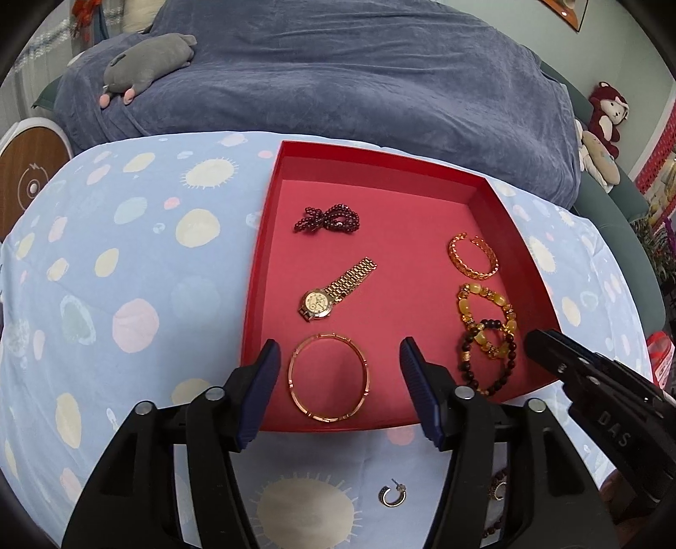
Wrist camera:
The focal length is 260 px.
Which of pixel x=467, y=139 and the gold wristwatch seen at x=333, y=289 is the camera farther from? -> Pixel x=467, y=139
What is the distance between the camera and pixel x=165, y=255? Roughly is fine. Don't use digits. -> Eight inches
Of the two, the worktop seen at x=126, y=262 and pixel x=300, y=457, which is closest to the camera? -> Pixel x=300, y=457
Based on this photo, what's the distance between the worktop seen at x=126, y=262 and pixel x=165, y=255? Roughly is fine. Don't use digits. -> Two inches
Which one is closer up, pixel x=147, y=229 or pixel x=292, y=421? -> Pixel x=292, y=421
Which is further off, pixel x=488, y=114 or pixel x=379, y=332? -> Pixel x=488, y=114
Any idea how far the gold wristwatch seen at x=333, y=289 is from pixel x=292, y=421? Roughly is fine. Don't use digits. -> Four inches
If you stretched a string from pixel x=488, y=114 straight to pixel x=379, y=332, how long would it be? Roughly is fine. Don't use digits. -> Forty-two inches
